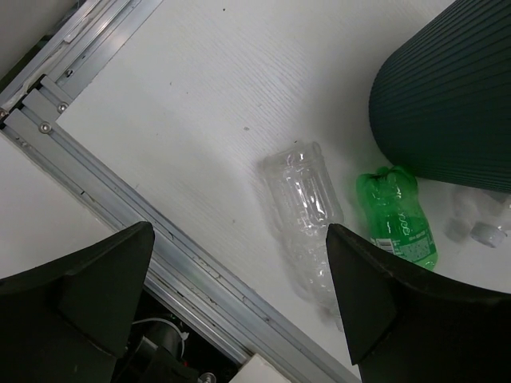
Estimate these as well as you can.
(1) remaining end effector advance to the green bottle at (387, 193)? Answer in a sentence.
Solution: Looking down the gripper's axis, the fingertips are behind the green bottle at (387, 193) by 12.0cm.
(2) Need the left-right offset of the green bottle at (387, 193) wrt the fingertips. Answer in a sentence.
Solution: The lateral offset of the green bottle at (387, 193) from the gripper fingertips is 14.4cm right.
